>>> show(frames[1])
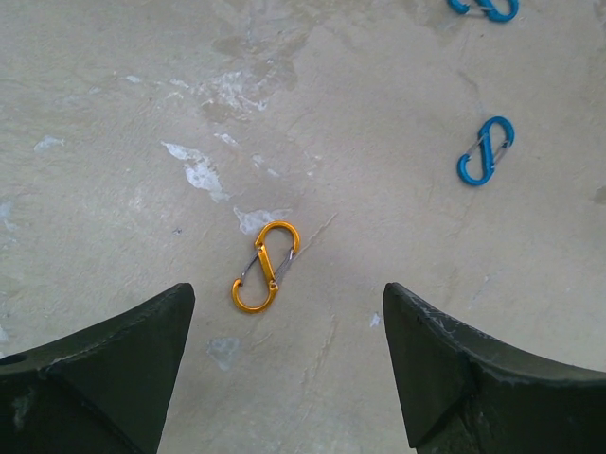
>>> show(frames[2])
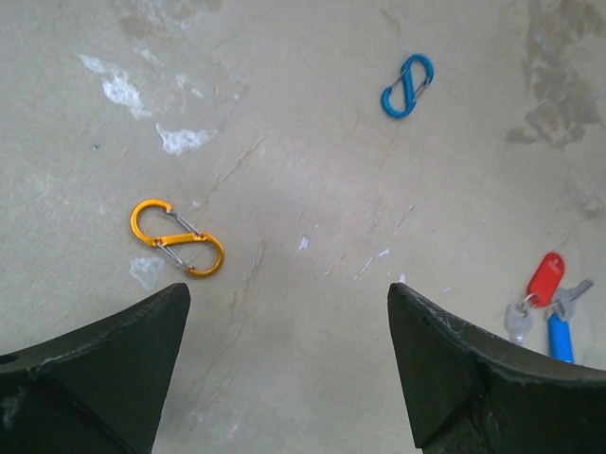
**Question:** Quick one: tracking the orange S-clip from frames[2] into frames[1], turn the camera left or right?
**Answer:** right

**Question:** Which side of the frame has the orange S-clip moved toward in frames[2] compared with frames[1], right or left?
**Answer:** left

